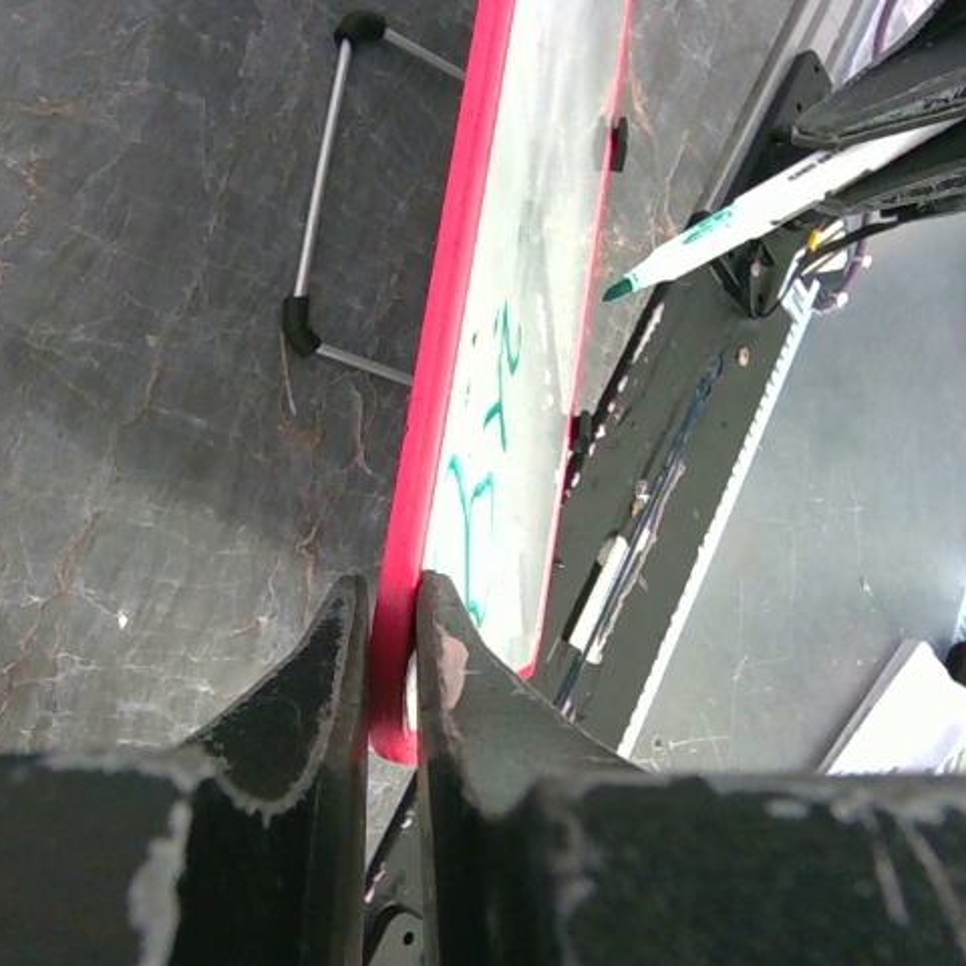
If the gripper were lined up over the thin metal leg located at (435, 61) but meant to reach the marker located at (832, 170), which way should it shift in the image, left or right?

Right.

To help someone find the thin metal leg located at (435, 61), should I tell them to look left of the marker located at (832, 170) in the image?

Yes.

